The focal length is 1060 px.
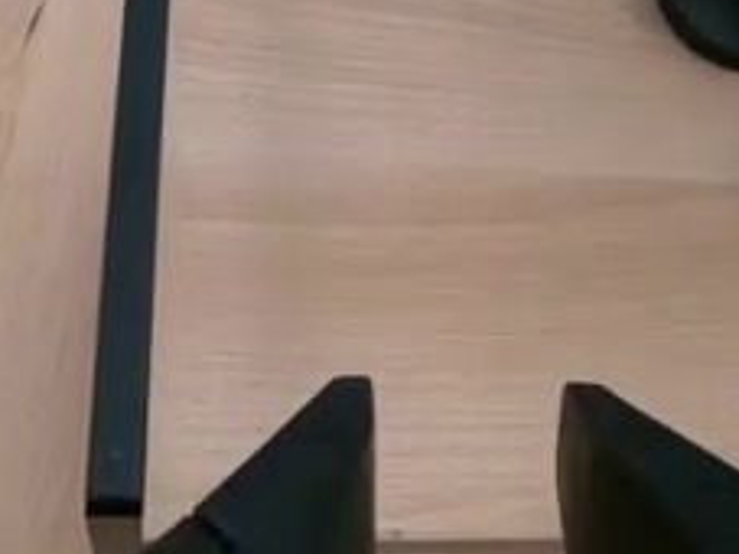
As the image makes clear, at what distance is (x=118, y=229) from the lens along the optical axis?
0.760 feet

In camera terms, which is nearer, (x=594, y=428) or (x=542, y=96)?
(x=594, y=428)

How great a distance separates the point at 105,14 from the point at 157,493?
0.308 m

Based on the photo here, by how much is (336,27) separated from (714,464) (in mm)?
251

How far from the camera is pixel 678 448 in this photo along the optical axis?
0.289ft

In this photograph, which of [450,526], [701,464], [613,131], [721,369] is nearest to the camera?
[701,464]

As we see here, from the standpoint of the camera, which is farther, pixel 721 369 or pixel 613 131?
pixel 613 131

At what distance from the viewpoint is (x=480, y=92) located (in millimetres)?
314

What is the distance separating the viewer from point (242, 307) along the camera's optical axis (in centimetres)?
26.3

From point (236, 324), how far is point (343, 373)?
0.029 m

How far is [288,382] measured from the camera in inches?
10.07

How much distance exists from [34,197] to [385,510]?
0.814ft

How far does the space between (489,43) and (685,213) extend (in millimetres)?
79

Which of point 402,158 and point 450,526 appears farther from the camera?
point 402,158

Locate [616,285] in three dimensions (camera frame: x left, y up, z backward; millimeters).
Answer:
(-68, -2, -289)

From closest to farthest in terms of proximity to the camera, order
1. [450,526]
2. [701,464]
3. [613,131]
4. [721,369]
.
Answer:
[701,464] < [450,526] < [721,369] < [613,131]

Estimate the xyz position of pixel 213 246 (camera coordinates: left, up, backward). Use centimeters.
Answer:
(4.0, 0.8, -27.0)

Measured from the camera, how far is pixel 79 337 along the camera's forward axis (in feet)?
1.327

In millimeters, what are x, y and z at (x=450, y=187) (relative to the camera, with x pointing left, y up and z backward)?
(-23, 25, -295)

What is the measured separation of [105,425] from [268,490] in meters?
0.139

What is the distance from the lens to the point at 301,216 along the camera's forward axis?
279 millimetres

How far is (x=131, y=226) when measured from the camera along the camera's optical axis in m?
0.233

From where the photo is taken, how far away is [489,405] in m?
0.264
